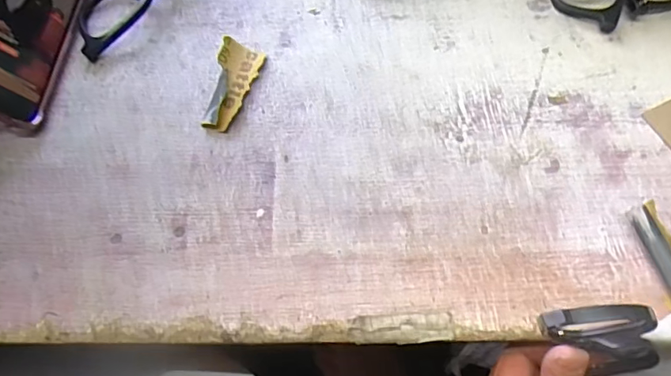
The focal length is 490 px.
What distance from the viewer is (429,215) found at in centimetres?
29.1

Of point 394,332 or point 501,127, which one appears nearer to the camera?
point 394,332

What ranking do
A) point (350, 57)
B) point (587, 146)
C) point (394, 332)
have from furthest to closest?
1. point (350, 57)
2. point (587, 146)
3. point (394, 332)

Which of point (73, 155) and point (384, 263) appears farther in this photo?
point (73, 155)

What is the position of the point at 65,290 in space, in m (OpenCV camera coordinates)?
(-0.154, 0.059, 0.279)

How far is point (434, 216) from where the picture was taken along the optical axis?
29.1cm

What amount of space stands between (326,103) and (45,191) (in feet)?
0.607

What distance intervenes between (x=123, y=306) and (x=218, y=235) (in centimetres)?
6.5

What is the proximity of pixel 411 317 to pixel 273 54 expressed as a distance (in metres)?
0.198

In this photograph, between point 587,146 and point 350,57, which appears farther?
point 350,57

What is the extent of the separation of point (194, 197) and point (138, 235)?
3.9cm

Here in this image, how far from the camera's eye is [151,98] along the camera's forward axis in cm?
32.7

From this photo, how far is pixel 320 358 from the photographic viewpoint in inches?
21.98

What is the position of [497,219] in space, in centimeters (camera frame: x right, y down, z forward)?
(9.6, 1.9, 28.8)

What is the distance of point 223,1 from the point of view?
359 mm

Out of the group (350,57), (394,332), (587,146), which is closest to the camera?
(394,332)

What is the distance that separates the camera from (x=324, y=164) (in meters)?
0.306

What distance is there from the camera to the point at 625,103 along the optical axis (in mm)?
314

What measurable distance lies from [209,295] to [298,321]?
5.3 centimetres

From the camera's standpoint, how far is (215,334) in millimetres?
269

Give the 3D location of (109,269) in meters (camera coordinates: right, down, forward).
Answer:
(-0.131, 0.048, 0.284)

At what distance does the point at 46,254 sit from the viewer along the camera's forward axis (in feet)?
0.941

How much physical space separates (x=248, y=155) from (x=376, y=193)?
0.085 m
